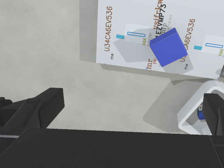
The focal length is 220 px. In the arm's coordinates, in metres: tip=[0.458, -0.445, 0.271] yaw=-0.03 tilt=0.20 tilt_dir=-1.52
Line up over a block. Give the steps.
Block: pixel (168, 47)
Spot straight below the gripper: (142, 18)
Error right in the image: about 0.032 m
Error up in the image: about -0.031 m
Image right, in the arm's axes = (cos(yaw), sin(yaw)) = (cos(-0.03), sin(-0.03)) = (1.000, -0.030)
Image up, in the arm's axes = (-sin(yaw), cos(yaw)) = (0.030, 1.000)
Move = error right * image right + error up * image up = 0.032 * (1.000, -0.030) + (-0.031) * (0.030, 1.000) = (0.031, -0.032) m
Goal = tip + move = (0.458, -0.445) + (0.031, -0.032) = (0.489, -0.477) m
Length of the move = sqrt(0.031^2 + (-0.032)^2) = 0.045 m
Lined up to begin with (within 0.02 m)? 0.045 >= 0.02, so no
